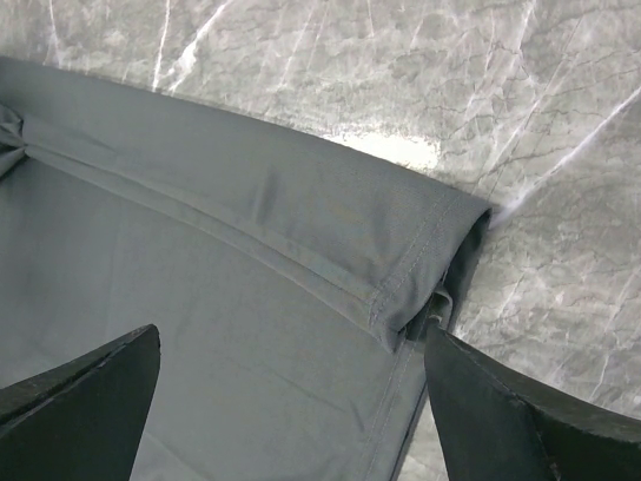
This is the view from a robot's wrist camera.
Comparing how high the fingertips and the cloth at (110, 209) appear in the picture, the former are lower.
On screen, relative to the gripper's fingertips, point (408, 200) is higher.
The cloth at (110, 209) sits 0.274 meters from the gripper's fingertips.
